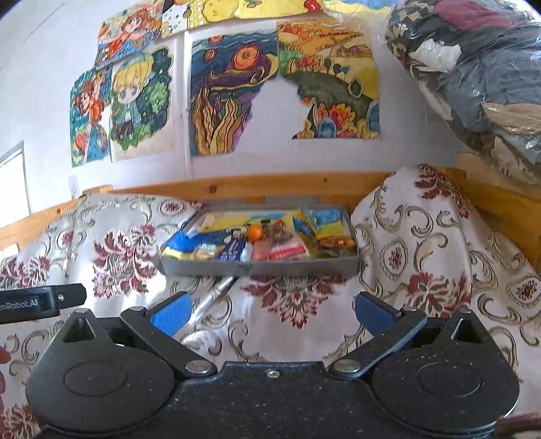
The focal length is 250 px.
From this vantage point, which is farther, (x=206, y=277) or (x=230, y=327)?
(x=206, y=277)

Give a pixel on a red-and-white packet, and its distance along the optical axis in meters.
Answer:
(289,249), 0.416 meters

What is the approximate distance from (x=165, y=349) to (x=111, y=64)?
100.1 cm

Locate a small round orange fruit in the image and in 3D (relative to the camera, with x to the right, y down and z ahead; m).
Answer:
(254, 232), at (-0.036, -0.001, 0.481)

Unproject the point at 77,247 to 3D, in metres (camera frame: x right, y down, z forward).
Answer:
(-0.396, 0.030, 0.397)

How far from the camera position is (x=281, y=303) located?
36.3 centimetres

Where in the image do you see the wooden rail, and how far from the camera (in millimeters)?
(270,185), 621 millimeters

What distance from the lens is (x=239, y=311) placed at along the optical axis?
1.194 ft

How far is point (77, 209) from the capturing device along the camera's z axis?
0.490 m

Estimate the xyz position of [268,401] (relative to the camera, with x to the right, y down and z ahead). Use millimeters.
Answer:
(-1, 36, 45)

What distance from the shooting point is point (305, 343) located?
320 mm

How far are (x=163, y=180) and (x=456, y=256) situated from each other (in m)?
0.755

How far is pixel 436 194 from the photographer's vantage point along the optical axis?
383mm

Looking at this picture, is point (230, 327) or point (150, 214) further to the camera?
point (150, 214)

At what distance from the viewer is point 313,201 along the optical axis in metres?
0.618

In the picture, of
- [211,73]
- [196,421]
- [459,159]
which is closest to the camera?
[196,421]

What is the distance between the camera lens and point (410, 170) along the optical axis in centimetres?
46.9

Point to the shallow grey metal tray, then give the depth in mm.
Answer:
(260, 268), 408 mm

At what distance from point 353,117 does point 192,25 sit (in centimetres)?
55.8

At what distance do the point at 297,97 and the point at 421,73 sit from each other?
0.332m

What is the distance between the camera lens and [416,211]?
377 mm
